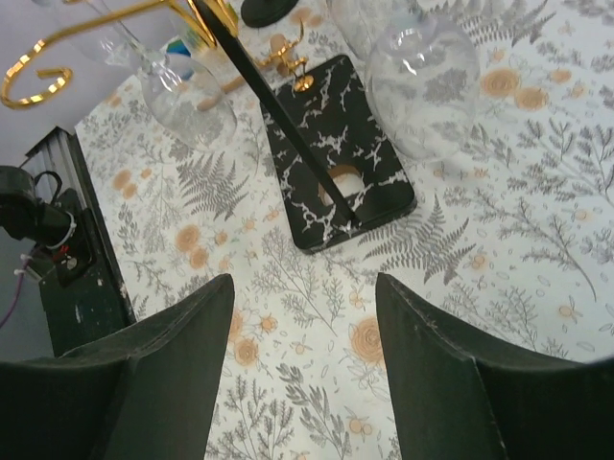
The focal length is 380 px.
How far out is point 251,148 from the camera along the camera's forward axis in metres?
0.536

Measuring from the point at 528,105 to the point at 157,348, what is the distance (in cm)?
44.1

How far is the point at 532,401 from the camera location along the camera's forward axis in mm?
50

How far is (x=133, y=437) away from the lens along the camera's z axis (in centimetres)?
6.8

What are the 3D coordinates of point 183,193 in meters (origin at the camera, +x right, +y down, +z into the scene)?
(-0.182, -0.061, 0.555)

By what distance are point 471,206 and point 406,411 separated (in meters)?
0.312

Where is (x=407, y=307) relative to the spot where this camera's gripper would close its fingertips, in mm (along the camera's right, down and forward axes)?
(29, 1, -43)

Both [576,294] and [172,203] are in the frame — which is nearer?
[576,294]

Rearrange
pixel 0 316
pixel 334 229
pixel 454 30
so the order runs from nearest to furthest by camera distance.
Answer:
pixel 454 30
pixel 334 229
pixel 0 316

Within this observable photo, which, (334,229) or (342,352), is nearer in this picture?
(342,352)

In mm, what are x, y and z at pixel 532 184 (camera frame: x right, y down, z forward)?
(217, -48, 359)

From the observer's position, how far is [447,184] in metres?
0.394

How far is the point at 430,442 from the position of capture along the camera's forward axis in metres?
0.084

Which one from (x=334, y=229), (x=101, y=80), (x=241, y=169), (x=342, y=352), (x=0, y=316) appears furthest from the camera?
(x=101, y=80)

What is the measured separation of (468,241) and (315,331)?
0.577ft

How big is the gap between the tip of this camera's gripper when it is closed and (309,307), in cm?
25.8

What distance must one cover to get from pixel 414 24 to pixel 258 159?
32.2 cm

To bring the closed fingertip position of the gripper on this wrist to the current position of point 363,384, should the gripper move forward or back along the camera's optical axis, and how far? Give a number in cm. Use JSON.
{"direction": "forward", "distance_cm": 19.7}

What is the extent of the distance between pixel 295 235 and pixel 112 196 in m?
0.375

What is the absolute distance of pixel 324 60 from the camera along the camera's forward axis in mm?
551

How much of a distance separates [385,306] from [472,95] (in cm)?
19.3

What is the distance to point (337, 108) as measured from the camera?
0.474 m

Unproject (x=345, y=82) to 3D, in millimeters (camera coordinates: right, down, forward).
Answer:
(50, -196, 486)

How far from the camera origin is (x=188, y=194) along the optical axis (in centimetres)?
55.1

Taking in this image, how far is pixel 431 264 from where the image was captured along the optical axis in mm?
367

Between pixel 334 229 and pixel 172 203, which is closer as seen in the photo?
pixel 334 229

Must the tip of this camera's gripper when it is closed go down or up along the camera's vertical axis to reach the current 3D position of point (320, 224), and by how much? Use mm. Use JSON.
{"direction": "up", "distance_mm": 29}
